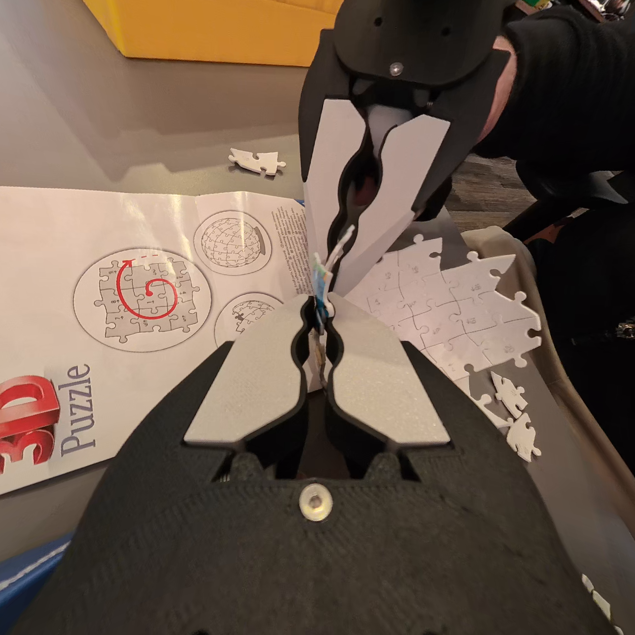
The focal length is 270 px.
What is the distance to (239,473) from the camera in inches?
2.22

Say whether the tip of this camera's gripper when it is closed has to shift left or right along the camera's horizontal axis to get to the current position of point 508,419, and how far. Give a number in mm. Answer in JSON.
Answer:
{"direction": "right", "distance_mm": 153}

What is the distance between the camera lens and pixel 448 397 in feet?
0.241

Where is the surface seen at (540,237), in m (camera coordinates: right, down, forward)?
(0.364, -0.131, 0.436)

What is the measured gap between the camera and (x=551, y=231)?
430mm

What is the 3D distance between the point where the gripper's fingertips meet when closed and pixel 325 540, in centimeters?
10.9

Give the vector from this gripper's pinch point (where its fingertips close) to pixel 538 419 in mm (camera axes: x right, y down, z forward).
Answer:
(192, 99, 89)

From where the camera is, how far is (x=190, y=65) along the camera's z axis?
23.3 centimetres

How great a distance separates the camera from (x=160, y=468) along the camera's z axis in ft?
0.190

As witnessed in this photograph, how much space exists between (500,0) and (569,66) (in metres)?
0.157

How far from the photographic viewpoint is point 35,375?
0.116 m

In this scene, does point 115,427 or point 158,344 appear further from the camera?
point 158,344

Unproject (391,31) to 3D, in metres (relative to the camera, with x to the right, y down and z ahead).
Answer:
(0.033, -0.129, 0.120)

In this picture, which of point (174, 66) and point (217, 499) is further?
point (174, 66)

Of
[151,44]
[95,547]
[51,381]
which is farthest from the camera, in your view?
[151,44]

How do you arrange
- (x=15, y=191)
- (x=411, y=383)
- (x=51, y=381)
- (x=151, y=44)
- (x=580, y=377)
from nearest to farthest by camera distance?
(x=411, y=383) → (x=51, y=381) → (x=15, y=191) → (x=151, y=44) → (x=580, y=377)

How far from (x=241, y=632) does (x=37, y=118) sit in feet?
0.854

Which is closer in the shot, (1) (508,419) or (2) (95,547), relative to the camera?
(2) (95,547)

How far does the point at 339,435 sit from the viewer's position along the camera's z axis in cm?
7.1

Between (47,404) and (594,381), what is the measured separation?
0.414 metres

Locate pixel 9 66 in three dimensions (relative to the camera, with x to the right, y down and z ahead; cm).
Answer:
(-19.4, -15.8, 16.7)

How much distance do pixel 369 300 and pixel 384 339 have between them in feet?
0.281

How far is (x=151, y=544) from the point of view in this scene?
0.144ft

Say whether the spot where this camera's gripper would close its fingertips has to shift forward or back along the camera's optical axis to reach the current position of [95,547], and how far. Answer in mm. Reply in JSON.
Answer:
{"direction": "back", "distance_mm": 96}

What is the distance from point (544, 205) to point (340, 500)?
53.8 centimetres

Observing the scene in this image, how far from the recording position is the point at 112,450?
4.59 inches

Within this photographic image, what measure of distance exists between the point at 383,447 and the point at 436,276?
0.138 meters
